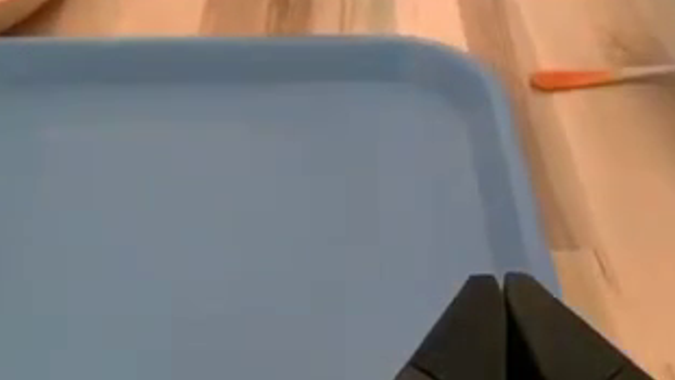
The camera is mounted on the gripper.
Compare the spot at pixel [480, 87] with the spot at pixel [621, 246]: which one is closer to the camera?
spot at pixel [621, 246]

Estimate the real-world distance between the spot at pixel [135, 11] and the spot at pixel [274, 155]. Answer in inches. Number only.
7.4

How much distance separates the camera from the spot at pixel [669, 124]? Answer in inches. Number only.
15.1

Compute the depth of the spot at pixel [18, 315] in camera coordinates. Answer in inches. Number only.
12.0

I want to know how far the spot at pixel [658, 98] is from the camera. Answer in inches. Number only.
15.9

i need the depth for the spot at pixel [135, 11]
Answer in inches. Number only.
19.5

